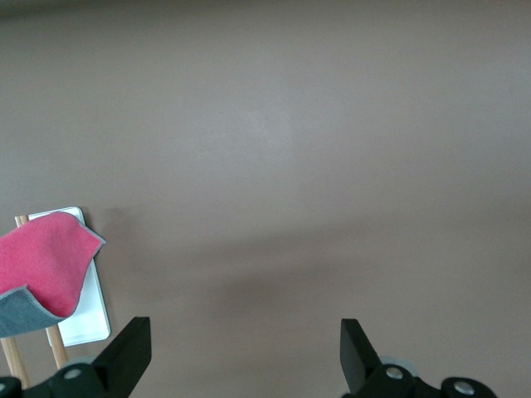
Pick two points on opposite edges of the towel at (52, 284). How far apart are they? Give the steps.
Actual size ≈ 16.4 cm
Endpoints: (52, 213), (52, 324)
Size in pixels = 324 - 213 = 111 px
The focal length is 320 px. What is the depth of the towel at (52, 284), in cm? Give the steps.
Depth = focal length · actual size / size in pixels = 320 · 16.4 / 111 = 47.3 cm
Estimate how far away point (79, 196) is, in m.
0.55
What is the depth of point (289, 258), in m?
0.56
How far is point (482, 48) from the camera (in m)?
0.53
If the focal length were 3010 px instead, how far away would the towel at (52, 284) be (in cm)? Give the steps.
Depth = focal length · actual size / size in pixels = 3010 · 16.4 / 111 = 444.7 cm
